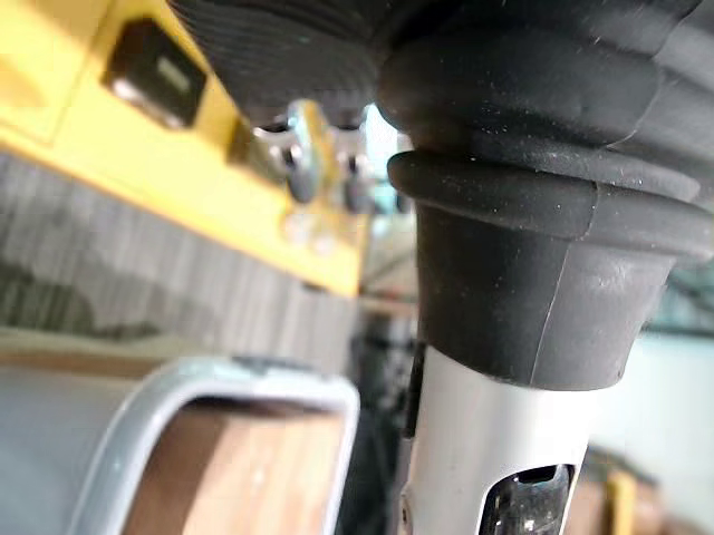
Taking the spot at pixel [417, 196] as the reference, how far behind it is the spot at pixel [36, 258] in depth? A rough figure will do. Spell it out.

four hundred sixty-six millimetres

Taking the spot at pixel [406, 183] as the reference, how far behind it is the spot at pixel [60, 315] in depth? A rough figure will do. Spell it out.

five hundred nine millimetres

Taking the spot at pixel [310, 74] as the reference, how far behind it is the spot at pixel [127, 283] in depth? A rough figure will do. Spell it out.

five hundred ninety-four millimetres

